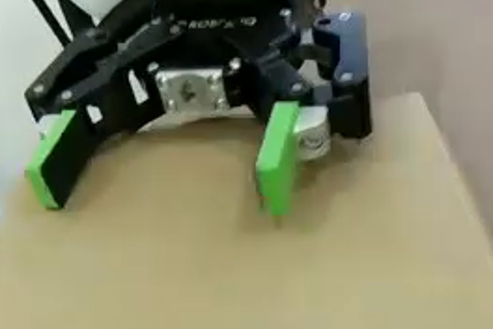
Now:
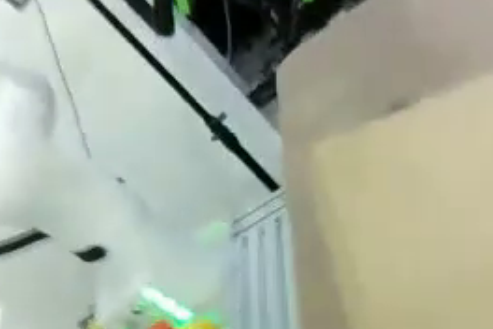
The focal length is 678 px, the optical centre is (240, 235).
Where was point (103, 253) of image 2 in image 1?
out of view
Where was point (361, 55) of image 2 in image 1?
hidden
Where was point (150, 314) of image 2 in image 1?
out of view
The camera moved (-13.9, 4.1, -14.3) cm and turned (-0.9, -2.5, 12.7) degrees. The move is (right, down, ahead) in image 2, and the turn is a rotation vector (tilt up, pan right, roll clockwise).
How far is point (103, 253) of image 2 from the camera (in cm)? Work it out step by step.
In image 1: out of view, so can't triangulate
Estimated depth ≈ 83.9 cm
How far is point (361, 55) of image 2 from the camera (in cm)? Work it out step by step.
In image 1: hidden, so can't triangulate
Estimated depth ≈ 77.3 cm
